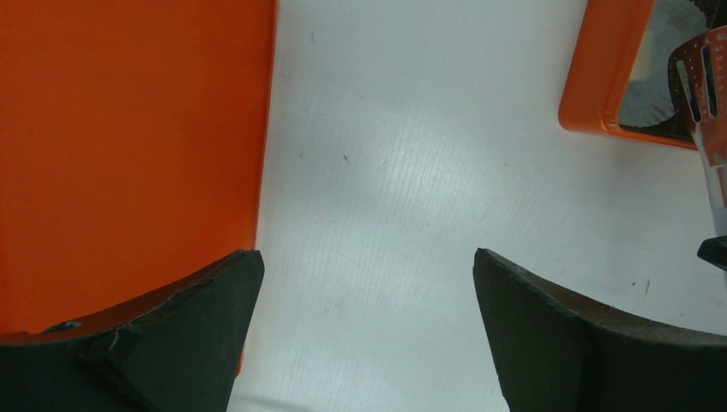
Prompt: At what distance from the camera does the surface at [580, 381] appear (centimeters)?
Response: 7.4

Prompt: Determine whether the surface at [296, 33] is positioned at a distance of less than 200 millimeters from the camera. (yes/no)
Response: No.

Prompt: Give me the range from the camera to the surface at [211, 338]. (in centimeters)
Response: 10.5

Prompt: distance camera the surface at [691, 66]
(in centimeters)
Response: 23.9

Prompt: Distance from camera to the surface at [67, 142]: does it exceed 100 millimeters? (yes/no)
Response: Yes.

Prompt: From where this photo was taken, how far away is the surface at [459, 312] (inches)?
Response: 13.3

